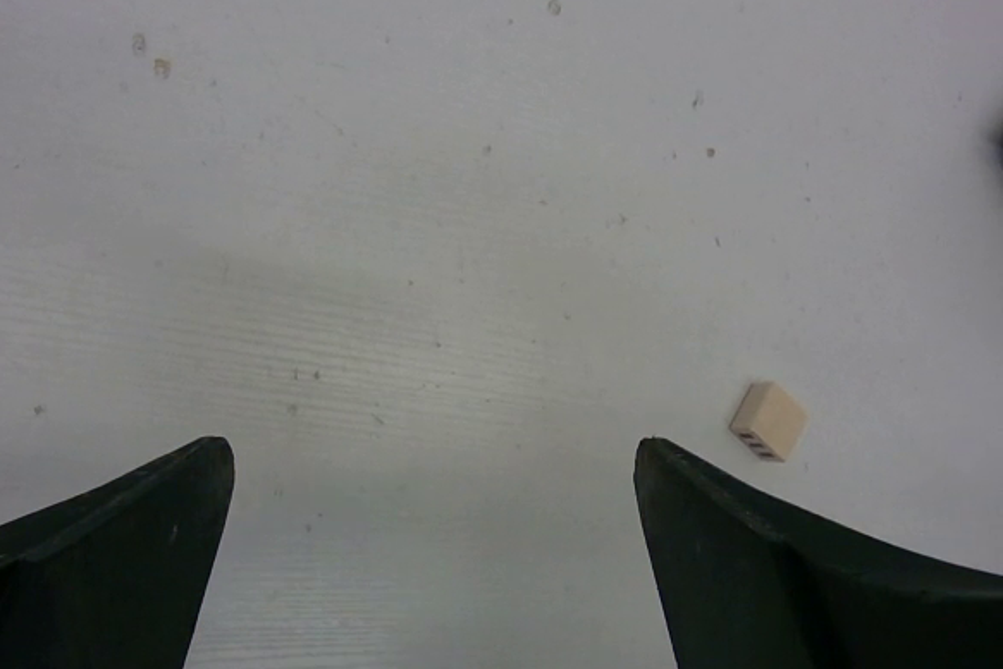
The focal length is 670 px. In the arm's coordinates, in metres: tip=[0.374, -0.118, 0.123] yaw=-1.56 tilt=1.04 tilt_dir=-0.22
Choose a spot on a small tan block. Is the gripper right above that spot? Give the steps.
Small tan block: at (771, 420)
Where the gripper would land: (324, 482)
Offset right in the image ~ 0.231 m
Offset up in the image ~ 0.032 m
Image right, in the arm's axes = (cos(yaw), sin(yaw)) = (cos(-1.56), sin(-1.56)) = (0.011, -1.000)
Image up, in the arm's axes = (-sin(yaw), cos(yaw)) = (1.000, 0.011)
Move = offset right * image right + offset up * image up = 0.231 * (0.011, -1.000) + 0.032 * (1.000, 0.011) = (0.035, -0.231) m
New position = tip + move = (0.374, -0.118) + (0.035, -0.231) = (0.409, -0.349) m
Distance to move = sqrt(0.035**2 + (-0.231)**2) = 0.234 m
Lined up (within 0.02 m)? 0.234 >= 0.02, so no
